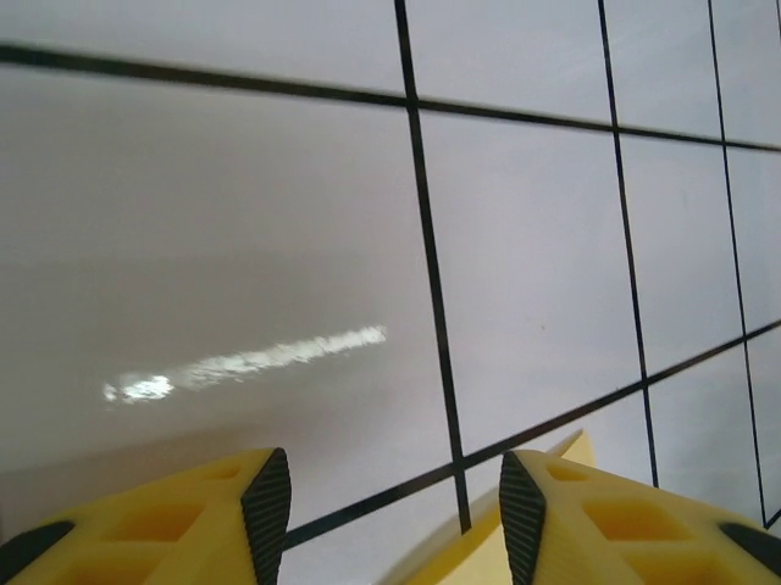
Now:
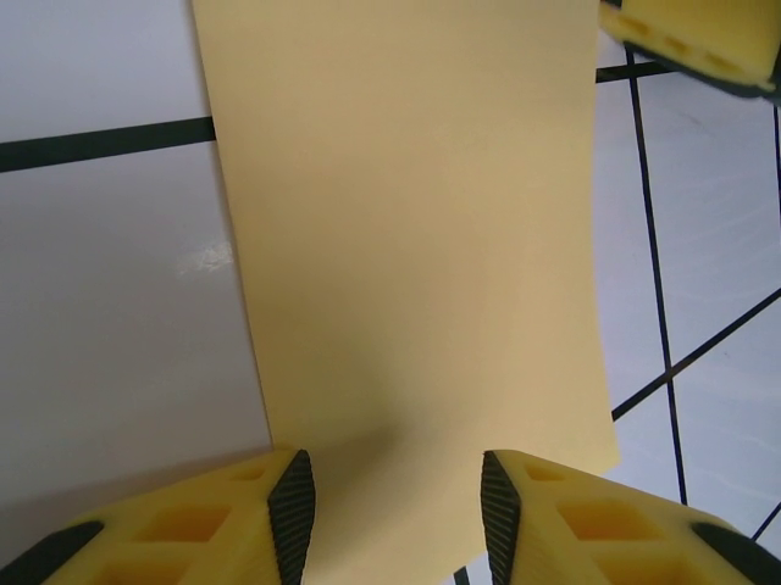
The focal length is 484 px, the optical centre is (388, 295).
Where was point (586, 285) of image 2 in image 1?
out of view
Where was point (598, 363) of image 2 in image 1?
out of view
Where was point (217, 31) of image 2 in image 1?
out of view
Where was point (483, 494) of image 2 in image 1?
on the gripper
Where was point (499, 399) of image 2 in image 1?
out of view
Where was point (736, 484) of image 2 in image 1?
out of view
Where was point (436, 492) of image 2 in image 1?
out of view
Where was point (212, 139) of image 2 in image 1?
out of view
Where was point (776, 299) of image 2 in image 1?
out of view
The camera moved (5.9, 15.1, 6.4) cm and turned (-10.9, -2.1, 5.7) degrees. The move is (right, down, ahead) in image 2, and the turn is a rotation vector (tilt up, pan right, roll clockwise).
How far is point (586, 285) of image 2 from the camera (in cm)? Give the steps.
Same point in image 1: out of view, so can't triangulate
Depth by eye ≈ 13.8 cm
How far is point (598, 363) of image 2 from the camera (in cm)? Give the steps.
Same point in image 1: out of view, so can't triangulate
Depth by eye ≈ 14.4 cm
